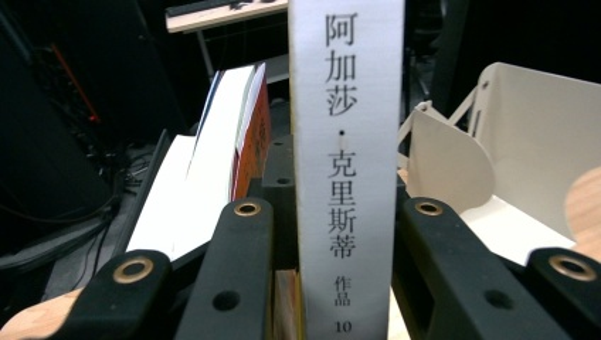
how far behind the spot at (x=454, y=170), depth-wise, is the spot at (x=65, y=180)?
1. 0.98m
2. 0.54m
1
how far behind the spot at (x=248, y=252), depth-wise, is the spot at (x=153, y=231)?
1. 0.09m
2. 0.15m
1
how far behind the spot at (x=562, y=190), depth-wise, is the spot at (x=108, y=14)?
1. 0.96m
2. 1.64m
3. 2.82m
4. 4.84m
1
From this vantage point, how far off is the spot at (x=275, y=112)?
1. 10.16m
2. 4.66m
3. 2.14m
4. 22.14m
3
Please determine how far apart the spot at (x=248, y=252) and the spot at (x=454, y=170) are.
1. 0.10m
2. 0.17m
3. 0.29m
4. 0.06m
3
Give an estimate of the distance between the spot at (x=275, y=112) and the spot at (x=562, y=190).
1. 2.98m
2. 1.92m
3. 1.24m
2
